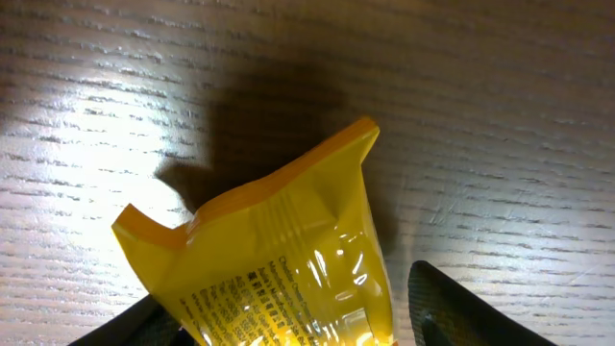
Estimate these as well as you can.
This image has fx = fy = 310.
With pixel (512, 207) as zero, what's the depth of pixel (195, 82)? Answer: -2.7 cm.
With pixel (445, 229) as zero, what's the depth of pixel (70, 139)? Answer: -2.5 cm.
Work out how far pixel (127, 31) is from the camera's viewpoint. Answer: 6.5 cm.
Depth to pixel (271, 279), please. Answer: 6.4 cm.
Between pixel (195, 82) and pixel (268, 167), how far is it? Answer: 2.7 cm.
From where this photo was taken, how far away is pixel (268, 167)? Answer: 8.2 cm.
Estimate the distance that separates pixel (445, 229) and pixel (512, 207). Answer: 2.2 cm.
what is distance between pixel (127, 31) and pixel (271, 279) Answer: 6.0 cm.
